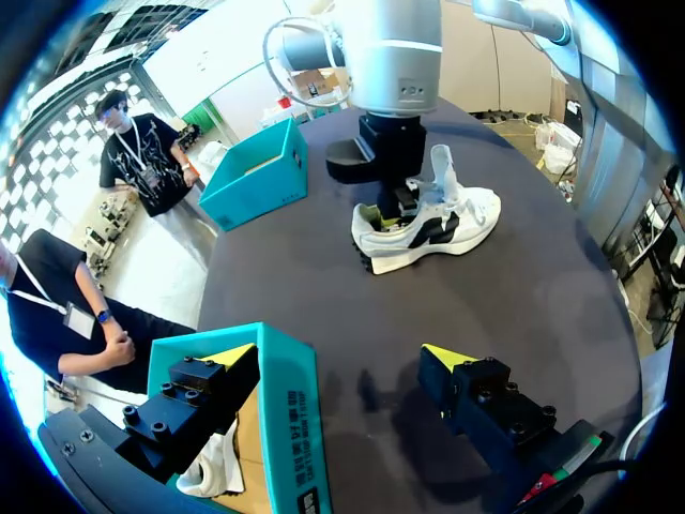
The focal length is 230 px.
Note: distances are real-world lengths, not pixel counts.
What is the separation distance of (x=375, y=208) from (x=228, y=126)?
2.938m

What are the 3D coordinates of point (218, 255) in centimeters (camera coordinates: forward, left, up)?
(61.1, 36.4, 2.1)

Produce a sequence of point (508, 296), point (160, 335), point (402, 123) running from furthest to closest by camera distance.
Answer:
point (160, 335) → point (508, 296) → point (402, 123)

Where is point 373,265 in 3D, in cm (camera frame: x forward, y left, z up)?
(38.9, -5.6, -0.4)

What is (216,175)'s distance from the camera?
0.658m

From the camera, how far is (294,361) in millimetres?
291

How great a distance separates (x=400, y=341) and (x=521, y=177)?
0.492 m

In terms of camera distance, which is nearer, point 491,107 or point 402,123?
point 402,123

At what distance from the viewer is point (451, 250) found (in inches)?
14.12

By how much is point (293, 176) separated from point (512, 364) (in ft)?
2.016

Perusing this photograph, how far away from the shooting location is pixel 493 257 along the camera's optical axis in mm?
337

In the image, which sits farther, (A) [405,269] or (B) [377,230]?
(A) [405,269]

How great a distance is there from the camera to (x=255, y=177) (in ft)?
1.713

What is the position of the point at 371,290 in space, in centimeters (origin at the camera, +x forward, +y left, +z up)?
(38.9, -5.5, -4.9)

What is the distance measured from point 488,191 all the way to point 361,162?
27.7 cm

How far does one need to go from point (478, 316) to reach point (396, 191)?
9.03 inches

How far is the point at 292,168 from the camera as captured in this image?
54.2cm

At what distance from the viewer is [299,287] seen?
44.5cm

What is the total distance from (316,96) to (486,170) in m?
1.680

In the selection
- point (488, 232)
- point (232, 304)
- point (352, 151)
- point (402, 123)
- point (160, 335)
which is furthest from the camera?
point (160, 335)

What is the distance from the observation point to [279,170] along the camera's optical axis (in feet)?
1.713

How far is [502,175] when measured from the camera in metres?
0.420

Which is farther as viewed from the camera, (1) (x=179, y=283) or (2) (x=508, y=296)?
(1) (x=179, y=283)
